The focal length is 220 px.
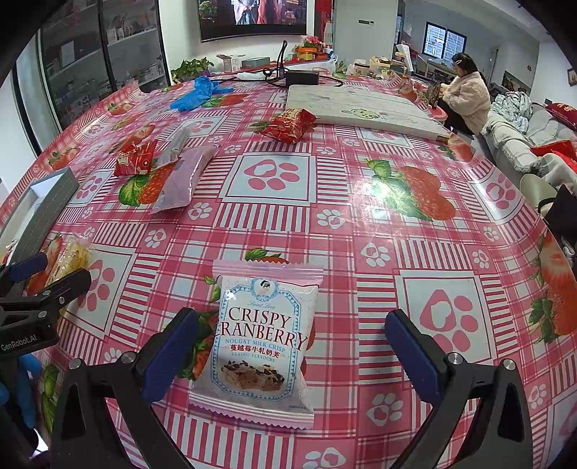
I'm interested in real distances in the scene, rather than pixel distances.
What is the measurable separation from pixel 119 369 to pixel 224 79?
62.0 centimetres

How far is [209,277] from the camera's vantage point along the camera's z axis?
0.404 ft

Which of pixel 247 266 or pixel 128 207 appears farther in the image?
pixel 128 207

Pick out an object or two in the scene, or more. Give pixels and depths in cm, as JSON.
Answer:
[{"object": "pink Crispy Cranberry packet", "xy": [261, 343], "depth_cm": 8.4}]

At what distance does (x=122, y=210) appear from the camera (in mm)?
159

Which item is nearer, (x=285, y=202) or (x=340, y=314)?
(x=340, y=314)

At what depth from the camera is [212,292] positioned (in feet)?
0.387

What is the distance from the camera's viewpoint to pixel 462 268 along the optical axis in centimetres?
12.3

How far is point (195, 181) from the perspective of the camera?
16.0 centimetres

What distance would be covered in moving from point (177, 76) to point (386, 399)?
87.61 inches

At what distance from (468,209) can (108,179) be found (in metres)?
0.393

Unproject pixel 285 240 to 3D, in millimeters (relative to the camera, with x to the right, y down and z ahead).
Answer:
(-3, -4, 138)

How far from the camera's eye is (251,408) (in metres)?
0.075

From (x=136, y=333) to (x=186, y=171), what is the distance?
4.99 inches

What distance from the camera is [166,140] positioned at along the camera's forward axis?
9.26 inches

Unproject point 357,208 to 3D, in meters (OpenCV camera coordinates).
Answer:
(0.048, -0.028, 0.155)

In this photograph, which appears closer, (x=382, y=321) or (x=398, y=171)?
(x=382, y=321)

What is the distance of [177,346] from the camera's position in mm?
79
